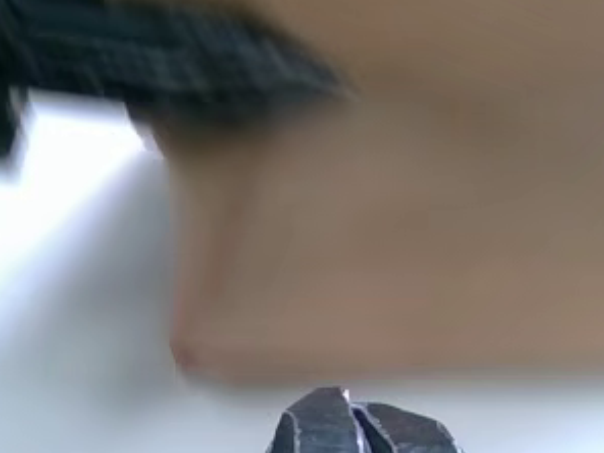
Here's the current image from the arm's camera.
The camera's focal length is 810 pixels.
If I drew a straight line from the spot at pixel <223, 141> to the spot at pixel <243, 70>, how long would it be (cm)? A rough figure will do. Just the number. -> 3
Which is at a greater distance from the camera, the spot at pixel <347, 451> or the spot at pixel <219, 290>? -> spot at pixel <219, 290>
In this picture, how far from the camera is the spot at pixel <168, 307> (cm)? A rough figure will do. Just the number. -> 21
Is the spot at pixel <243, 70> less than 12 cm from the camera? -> no
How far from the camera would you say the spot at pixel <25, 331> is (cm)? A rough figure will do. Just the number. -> 20
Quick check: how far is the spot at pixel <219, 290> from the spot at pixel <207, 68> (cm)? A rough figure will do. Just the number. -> 6
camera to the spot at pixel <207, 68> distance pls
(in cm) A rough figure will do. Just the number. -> 17
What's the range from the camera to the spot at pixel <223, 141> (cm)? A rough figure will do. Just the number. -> 19
